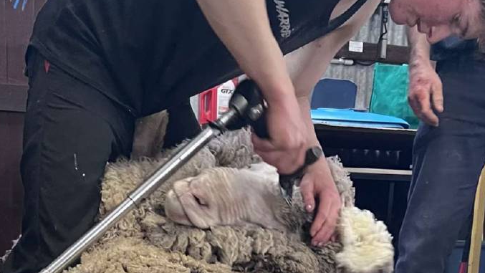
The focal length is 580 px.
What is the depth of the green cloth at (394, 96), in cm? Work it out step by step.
Endpoints: (405, 64), (405, 121)
Physical span ≈ 23.7 cm
Span in the image = 121 − 64 = 57 px
Depth = focal length × physical span ÷ span in the image = 580 × 23.7 ÷ 57 = 241.2 cm
